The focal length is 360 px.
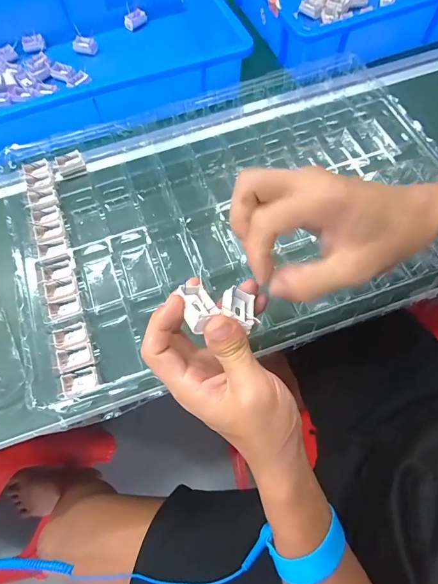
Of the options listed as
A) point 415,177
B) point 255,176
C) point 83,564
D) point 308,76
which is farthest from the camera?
point 308,76

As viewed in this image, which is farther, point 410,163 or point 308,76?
point 308,76

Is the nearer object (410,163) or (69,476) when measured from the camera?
(410,163)

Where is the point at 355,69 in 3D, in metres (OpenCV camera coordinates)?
(0.191, -0.311, 0.533)

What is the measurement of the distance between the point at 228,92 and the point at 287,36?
114 millimetres

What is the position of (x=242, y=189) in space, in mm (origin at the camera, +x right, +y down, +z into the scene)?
(14, -65, 237)

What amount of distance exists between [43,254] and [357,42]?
499 mm

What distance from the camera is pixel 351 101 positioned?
51.2cm

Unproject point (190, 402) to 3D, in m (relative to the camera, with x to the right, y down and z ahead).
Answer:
(-0.020, 0.074, 0.238)

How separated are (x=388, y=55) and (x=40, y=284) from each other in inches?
23.35

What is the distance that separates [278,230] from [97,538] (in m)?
0.39

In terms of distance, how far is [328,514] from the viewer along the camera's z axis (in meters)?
0.27

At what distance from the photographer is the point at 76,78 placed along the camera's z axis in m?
0.55

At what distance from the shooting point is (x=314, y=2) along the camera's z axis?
2.055ft

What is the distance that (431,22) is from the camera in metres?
0.54

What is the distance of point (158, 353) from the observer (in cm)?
23.6

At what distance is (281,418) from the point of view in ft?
0.74

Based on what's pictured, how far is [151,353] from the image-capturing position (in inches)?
9.26

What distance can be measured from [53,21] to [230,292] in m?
0.62

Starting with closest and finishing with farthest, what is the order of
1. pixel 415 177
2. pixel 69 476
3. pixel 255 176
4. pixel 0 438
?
pixel 255 176
pixel 0 438
pixel 415 177
pixel 69 476

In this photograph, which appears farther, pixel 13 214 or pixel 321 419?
pixel 321 419

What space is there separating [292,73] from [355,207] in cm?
38.5

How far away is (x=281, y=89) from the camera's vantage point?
51.5 cm
